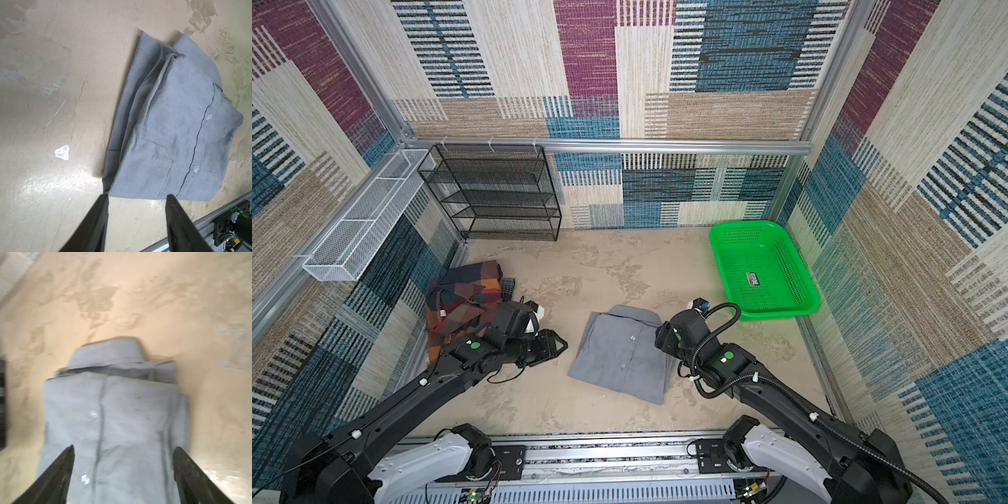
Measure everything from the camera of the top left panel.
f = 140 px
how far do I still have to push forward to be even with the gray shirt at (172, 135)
roughly 4.9 in

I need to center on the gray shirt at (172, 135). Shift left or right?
right

